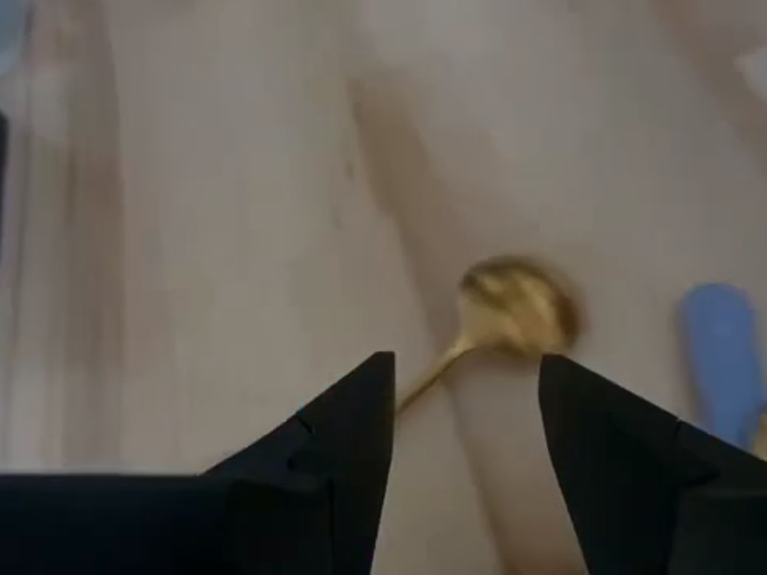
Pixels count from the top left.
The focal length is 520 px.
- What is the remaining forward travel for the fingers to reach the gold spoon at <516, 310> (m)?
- 0.056 meters
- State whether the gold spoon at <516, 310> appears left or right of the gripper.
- Right
